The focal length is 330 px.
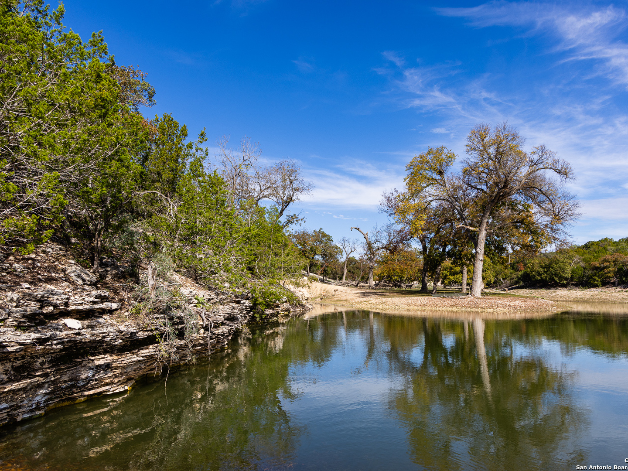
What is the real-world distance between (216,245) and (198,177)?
12.6 ft

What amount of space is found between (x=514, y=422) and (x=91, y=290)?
13.4m

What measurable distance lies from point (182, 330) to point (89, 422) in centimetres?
528

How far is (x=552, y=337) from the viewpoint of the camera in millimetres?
18517

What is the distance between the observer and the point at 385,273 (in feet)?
191

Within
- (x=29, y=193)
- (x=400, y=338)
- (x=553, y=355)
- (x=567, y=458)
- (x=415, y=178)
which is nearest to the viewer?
(x=567, y=458)

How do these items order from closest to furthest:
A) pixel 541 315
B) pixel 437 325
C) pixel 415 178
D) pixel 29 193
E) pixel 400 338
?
pixel 29 193
pixel 400 338
pixel 437 325
pixel 541 315
pixel 415 178

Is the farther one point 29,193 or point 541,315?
point 541,315

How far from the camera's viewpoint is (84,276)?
39.4 feet

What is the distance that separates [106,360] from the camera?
10.5 m

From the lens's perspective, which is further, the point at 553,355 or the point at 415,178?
the point at 415,178

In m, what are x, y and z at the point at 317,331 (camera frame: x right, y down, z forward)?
(0.24, 6.75, 23.10)

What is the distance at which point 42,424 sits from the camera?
8.51 metres

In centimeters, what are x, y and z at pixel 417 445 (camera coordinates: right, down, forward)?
(238, 480, 750)

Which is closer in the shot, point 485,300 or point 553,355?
point 553,355

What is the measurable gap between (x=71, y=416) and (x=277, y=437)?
5831 millimetres

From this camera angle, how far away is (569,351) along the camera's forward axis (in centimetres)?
1521

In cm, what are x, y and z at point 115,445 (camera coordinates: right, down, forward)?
(-460, 485, 767)

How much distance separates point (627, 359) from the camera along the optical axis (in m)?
13.9

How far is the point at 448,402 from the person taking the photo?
977 cm

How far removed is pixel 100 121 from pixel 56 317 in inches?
285

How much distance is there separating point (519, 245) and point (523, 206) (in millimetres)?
4056

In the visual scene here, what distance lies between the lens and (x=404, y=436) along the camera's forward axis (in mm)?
7903
